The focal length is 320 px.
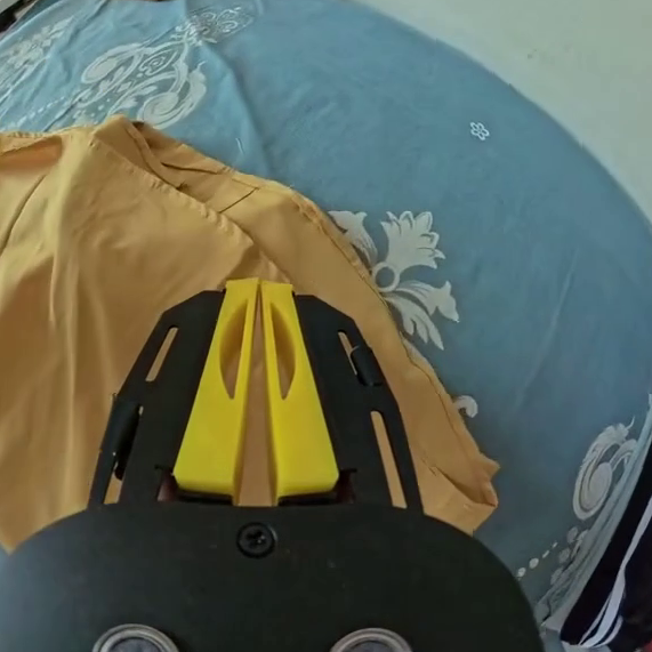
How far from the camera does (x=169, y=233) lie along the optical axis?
21.7 centimetres

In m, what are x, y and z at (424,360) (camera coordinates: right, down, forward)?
(0.078, 0.028, 0.251)

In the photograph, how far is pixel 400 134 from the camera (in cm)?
29.1

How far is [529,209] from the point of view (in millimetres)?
288

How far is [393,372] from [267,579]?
0.197m

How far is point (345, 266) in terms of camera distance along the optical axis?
0.239 m

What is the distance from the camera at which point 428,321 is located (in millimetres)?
259

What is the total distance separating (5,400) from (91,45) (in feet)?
1.851

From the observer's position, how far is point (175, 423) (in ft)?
0.218

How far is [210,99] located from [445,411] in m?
0.384

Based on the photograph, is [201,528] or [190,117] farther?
[190,117]

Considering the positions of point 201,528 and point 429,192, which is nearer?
point 201,528

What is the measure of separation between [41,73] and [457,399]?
2.453ft

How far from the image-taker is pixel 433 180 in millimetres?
283

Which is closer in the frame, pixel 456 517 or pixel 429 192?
pixel 456 517

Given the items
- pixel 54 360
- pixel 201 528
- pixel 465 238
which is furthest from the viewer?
pixel 465 238

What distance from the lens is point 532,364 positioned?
0.261 metres

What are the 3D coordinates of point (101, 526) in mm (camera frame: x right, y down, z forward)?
(-37, 37, 41)

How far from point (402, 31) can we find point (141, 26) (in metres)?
0.416

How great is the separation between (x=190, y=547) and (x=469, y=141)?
389 millimetres

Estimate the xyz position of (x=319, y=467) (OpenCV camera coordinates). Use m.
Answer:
(-0.001, 0.031, 0.067)

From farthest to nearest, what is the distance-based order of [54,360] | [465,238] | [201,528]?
[465,238] → [54,360] → [201,528]

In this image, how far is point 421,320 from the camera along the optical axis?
0.849 feet
